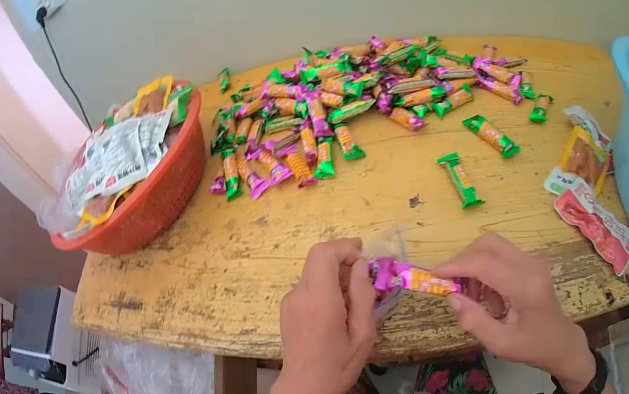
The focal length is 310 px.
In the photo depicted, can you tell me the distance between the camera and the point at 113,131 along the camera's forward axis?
42.1cm

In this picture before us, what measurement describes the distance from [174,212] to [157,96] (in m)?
0.213

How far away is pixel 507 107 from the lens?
431 mm

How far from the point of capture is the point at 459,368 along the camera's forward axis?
44.7 cm

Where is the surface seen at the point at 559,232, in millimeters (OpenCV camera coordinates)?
(303, 39, 291)

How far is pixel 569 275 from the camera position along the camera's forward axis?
0.260 meters

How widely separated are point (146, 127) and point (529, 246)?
0.553 metres

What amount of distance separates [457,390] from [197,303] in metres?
0.462

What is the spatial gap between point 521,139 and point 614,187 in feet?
0.568

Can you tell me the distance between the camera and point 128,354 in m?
0.380

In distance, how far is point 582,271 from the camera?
255 mm

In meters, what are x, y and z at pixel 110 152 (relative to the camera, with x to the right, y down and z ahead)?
(-0.311, -0.072, 0.390)

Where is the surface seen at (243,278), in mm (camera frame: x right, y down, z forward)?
(-93, 102, 378)

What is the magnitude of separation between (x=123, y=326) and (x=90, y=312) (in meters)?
0.118

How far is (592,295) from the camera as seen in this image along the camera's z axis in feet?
0.762

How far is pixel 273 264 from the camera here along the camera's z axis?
37.8 centimetres

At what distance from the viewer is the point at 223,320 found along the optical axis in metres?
0.349
